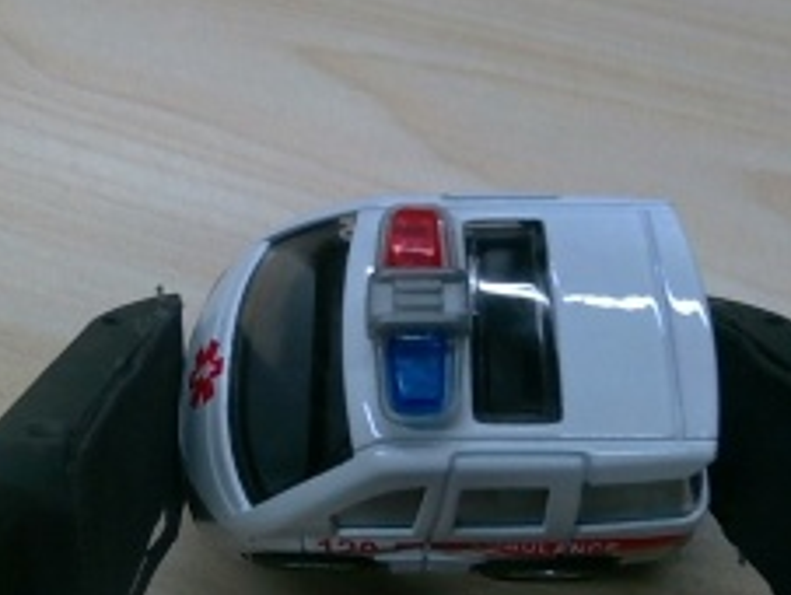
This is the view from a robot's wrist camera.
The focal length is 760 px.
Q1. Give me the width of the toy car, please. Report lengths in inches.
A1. 2.1 in

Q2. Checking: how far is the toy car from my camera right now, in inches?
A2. 2.6 in

